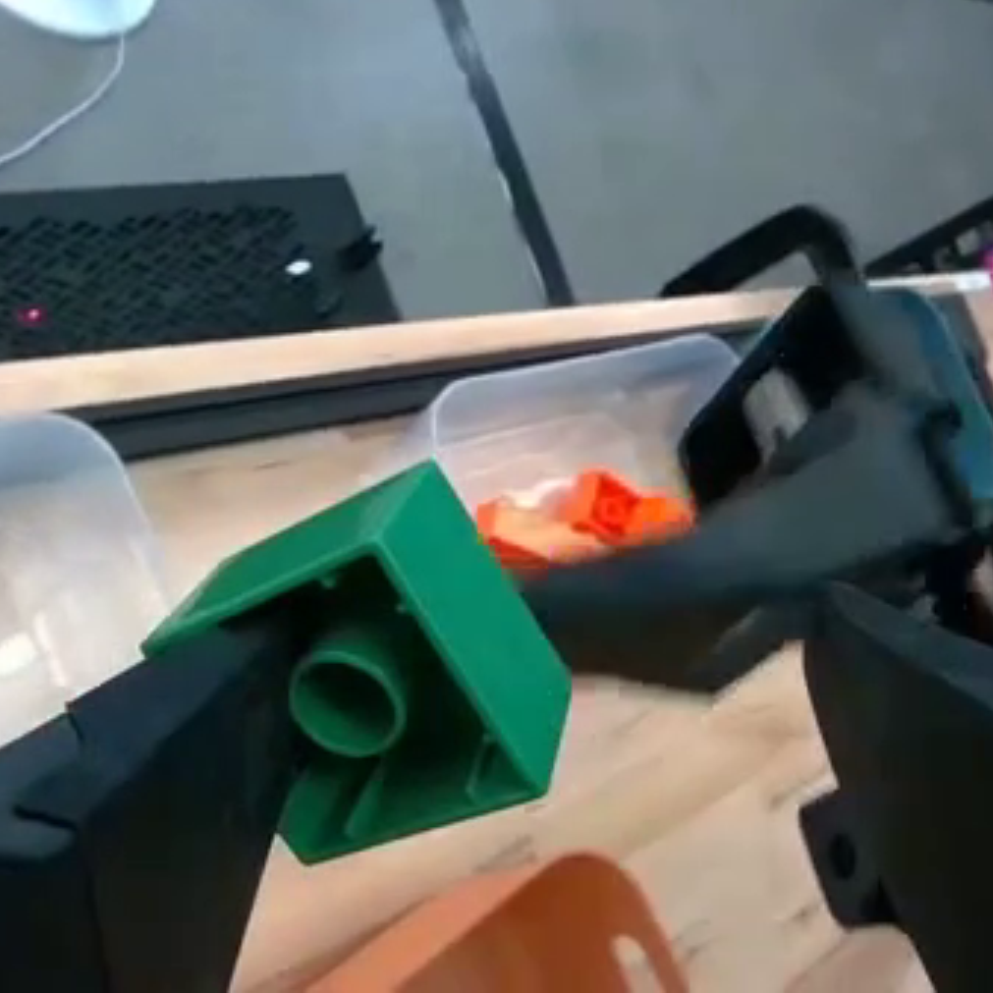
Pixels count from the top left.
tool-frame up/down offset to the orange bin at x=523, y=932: 0.259 m down.
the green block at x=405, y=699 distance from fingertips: 0.021 m.
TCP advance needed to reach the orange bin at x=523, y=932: 0.210 m.
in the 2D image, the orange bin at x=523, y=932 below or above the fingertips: Below.
